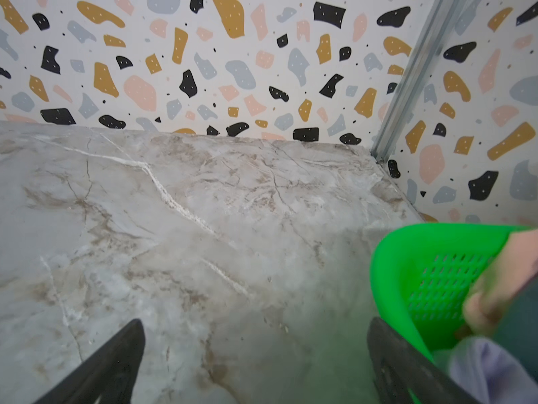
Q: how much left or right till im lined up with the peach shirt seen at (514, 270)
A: I'd say 17.6 centimetres to the right.
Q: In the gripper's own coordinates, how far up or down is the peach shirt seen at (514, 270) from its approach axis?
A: Move 2.1 centimetres down.
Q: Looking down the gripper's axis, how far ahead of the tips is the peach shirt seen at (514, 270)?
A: Still 5.4 centimetres.
